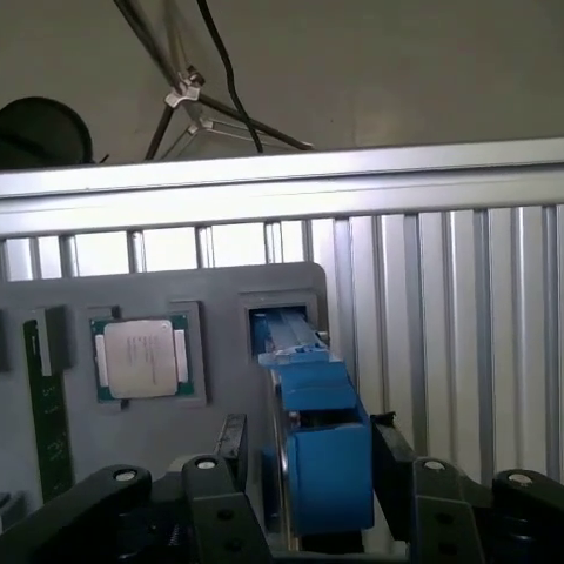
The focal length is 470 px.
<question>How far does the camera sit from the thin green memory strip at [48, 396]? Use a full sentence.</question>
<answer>The range from the camera to the thin green memory strip at [48, 396] is 9.9 in.</answer>
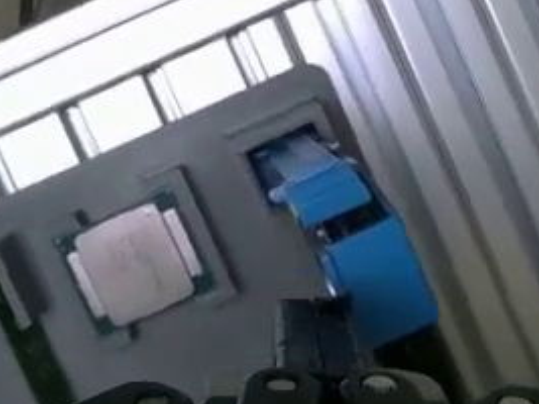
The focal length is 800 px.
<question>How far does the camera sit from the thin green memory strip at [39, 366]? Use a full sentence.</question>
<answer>The range from the camera to the thin green memory strip at [39, 366] is 12.9 in.</answer>
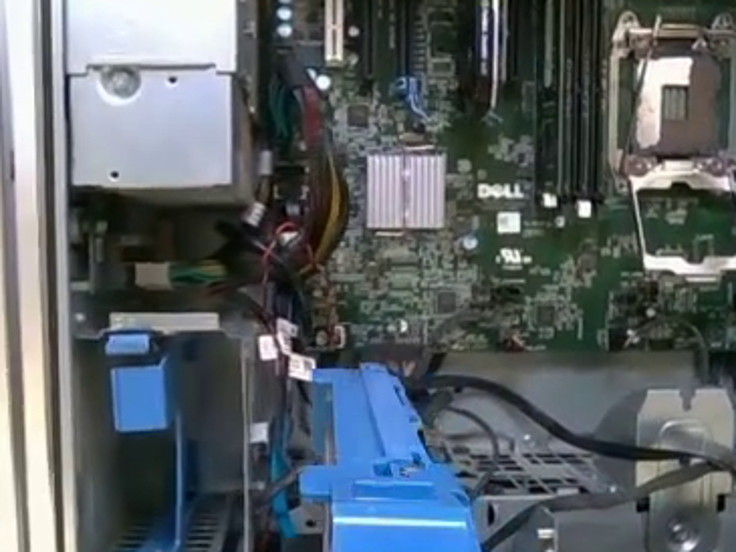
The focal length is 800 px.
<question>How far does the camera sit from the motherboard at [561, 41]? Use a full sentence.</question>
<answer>The range from the camera to the motherboard at [561, 41] is 18.0 in.</answer>
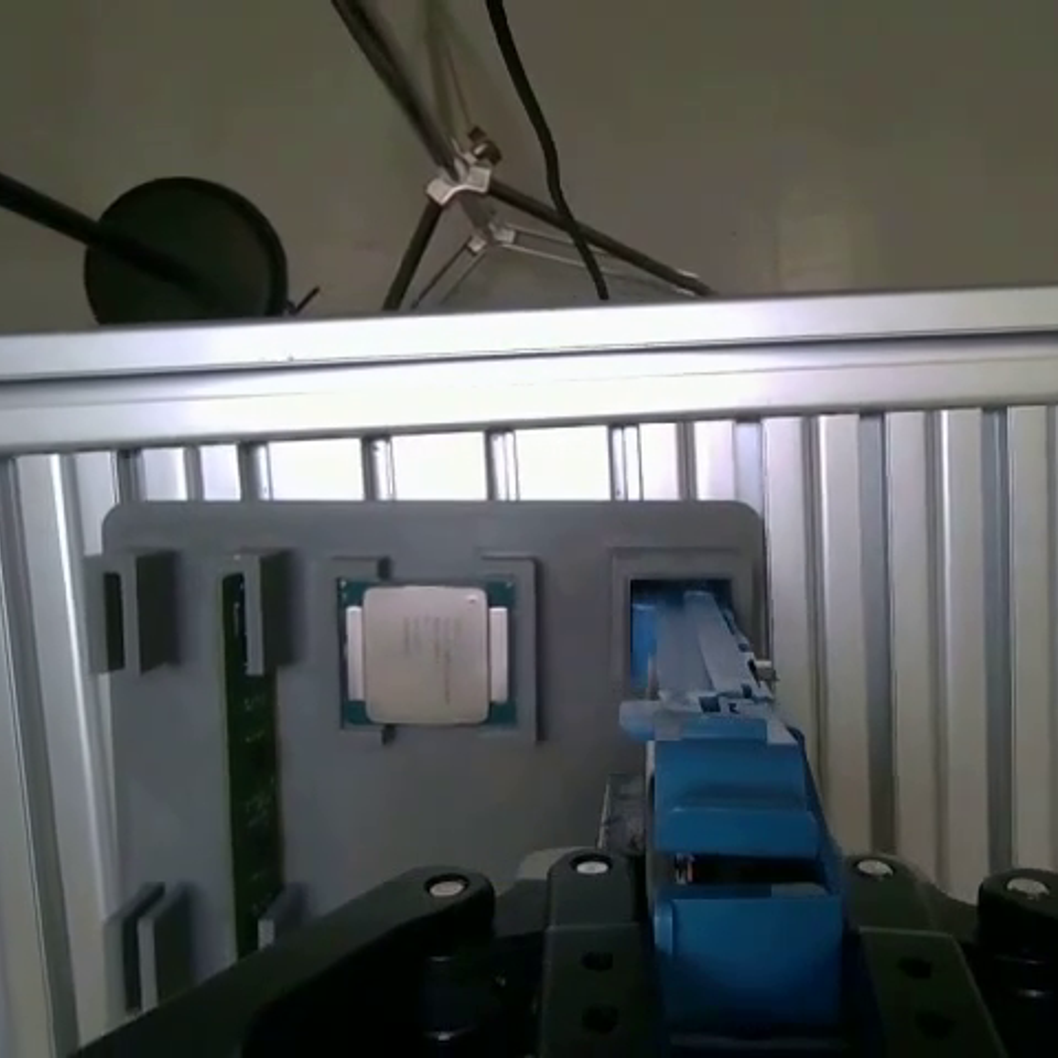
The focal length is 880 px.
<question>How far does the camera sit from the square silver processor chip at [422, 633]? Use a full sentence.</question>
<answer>The range from the camera to the square silver processor chip at [422, 633] is 10.3 in.</answer>
